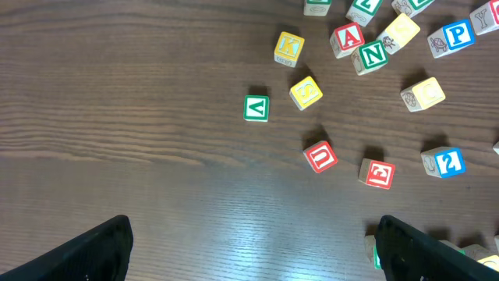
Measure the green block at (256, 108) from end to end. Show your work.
Actual size ≈ 3.1 cm
Edges: (255, 121), (257, 96)
Size in the image = √((257 − 255)² + (121 − 96)²) = 25 px
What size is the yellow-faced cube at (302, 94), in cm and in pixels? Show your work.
Actual size ≈ 3.4 cm
Edges: (293, 101), (317, 85)
Size in the image = √((317 − 293)² + (101 − 85)²) = 29 px
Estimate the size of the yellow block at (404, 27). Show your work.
Actual size ≈ 3.0 cm
Edges: (394, 38), (412, 20)
Size in the image = √((412 − 394)² + (38 − 20)²) = 25 px
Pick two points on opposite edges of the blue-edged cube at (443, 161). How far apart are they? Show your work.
Actual size ≈ 3.6 cm
Edges: (439, 148), (448, 177)
Size in the image = √((448 − 439)² + (177 − 148)²) = 30 px
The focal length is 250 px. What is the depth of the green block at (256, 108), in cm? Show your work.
Depth = focal length × actual size ÷ size in the image = 250 × 3.1 ÷ 25 = 31.0 cm
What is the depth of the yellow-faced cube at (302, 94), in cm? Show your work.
Depth = focal length × actual size ÷ size in the image = 250 × 3.4 ÷ 29 = 29.3 cm
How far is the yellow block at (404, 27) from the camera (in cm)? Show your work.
Depth = focal length × actual size ÷ size in the image = 250 × 3.0 ÷ 25 = 30.0 cm
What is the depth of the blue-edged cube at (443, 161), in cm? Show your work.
Depth = focal length × actual size ÷ size in the image = 250 × 3.6 ÷ 30 = 30.0 cm
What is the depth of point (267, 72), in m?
0.347
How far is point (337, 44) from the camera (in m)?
0.312
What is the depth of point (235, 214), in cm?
35.2
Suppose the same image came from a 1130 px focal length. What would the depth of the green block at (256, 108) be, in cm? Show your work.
Depth = focal length × actual size ÷ size in the image = 1130 × 3.1 ÷ 25 = 140.1 cm
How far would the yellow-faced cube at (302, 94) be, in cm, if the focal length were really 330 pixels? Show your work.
Depth = focal length × actual size ÷ size in the image = 330 × 3.4 ÷ 29 = 38.7 cm
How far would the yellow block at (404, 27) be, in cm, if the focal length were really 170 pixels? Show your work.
Depth = focal length × actual size ÷ size in the image = 170 × 3.0 ÷ 25 = 20.4 cm
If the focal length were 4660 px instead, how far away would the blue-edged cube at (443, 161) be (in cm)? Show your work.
Depth = focal length × actual size ÷ size in the image = 4660 × 3.6 ÷ 30 = 559.2 cm
